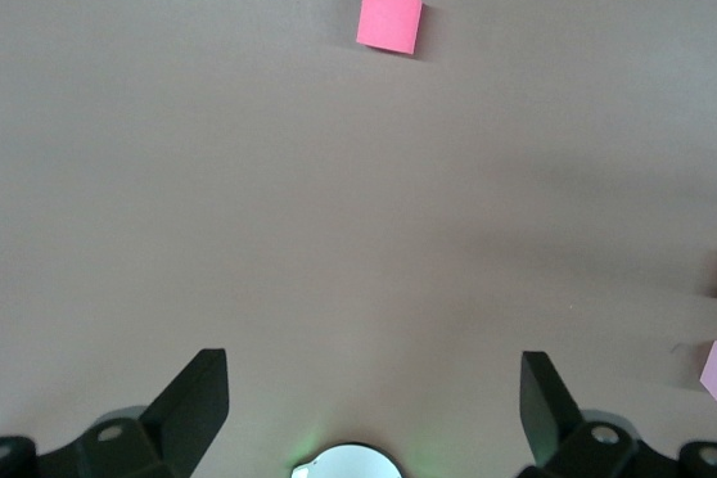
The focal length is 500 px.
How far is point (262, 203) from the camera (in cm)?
65.4
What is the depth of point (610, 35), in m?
0.574
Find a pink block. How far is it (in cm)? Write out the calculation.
Location: (391, 13)
Opposite edges: (360, 14), (417, 25)
Size in the image = √((417 − 360)² + (25 − 14)²) = 58 px
Actual size ≈ 6.2 cm
Depth = focal length × actual size ÷ size in the image = 500 × 6.2 ÷ 58 = 53.4 cm
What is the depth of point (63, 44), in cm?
62.5
